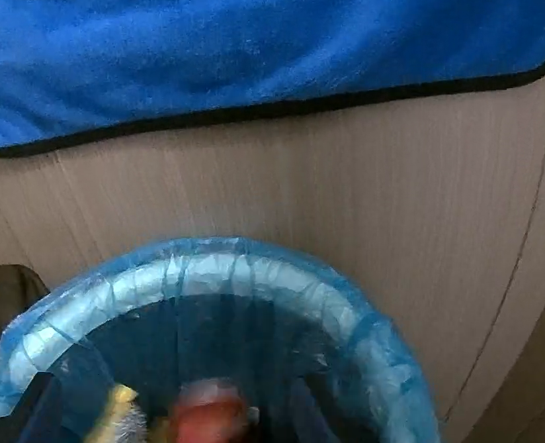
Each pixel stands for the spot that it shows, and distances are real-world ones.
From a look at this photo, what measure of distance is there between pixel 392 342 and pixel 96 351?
0.166 m

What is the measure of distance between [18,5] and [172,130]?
107 mm

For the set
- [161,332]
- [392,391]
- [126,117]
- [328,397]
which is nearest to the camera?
[328,397]

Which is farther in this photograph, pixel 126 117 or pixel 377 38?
pixel 126 117

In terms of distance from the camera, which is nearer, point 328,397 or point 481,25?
point 328,397

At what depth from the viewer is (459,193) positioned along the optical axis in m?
0.227

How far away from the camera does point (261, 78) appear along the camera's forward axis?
0.182m

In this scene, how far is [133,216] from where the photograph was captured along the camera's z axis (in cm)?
24.2

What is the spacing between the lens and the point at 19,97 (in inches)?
7.09

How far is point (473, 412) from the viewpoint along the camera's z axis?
0.374 m

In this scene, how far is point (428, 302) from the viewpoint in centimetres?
27.9

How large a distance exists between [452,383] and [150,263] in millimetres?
297

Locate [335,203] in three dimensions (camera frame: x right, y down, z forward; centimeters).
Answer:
(3.7, -1.1, 23.5)

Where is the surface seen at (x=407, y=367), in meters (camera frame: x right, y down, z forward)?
(0.061, 0.060, 0.162)

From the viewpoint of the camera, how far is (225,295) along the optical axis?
0.753 ft

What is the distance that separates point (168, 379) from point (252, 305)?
0.084 metres

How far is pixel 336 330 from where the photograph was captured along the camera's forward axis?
197 millimetres

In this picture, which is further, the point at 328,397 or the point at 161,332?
the point at 161,332

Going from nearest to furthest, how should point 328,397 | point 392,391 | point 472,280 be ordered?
point 328,397
point 392,391
point 472,280

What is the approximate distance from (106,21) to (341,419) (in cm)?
18.2

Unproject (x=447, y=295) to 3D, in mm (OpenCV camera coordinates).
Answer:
(130, 48, 274)

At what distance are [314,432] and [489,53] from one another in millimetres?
186

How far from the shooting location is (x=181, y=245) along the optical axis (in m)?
0.239
